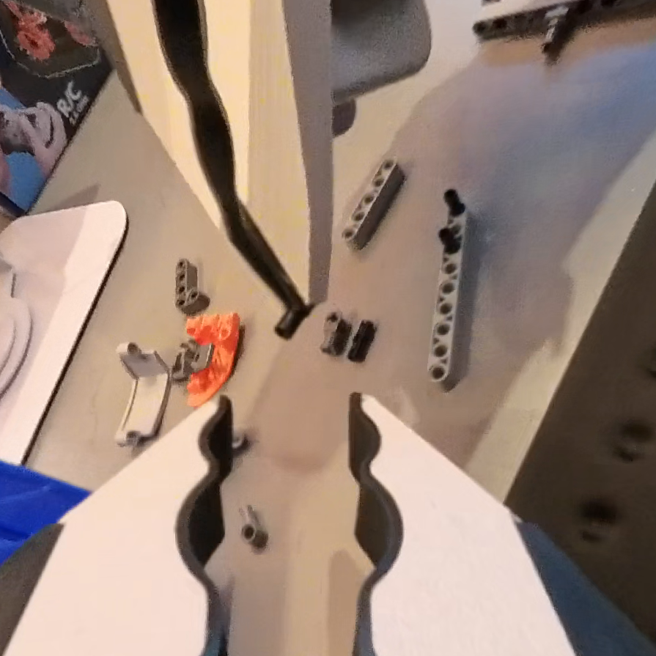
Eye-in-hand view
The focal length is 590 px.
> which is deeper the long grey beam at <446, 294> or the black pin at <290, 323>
the long grey beam
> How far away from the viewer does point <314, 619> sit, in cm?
17.7 centimeters
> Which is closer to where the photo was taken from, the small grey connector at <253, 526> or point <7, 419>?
the small grey connector at <253, 526>
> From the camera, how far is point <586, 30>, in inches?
10.0 inches
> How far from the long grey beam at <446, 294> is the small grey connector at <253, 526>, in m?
0.105 meters
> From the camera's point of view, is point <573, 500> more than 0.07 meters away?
yes
